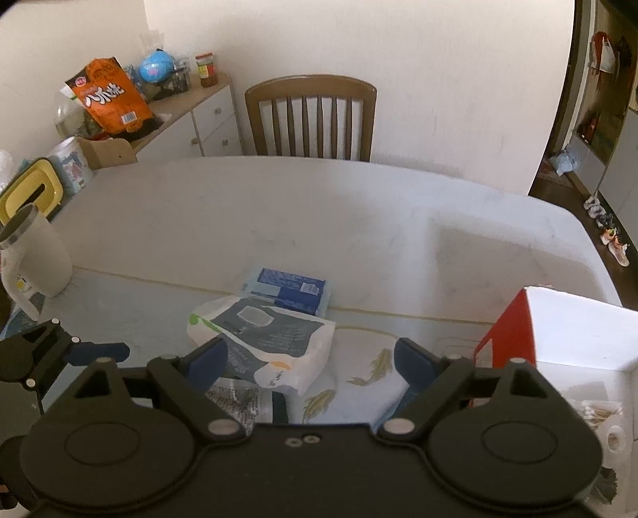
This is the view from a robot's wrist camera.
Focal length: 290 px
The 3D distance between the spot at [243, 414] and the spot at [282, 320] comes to 3.3 inches.
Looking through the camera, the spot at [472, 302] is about 10.7 inches away.
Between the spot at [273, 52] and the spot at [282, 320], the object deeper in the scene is the spot at [273, 52].
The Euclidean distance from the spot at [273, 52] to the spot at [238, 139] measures 14.4 inches.
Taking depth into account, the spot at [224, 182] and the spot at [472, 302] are 15.0 inches apart.
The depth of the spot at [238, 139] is 40.2 inches.
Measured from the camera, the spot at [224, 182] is 17.2 inches away.
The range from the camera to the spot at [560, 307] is 6.5 inches.
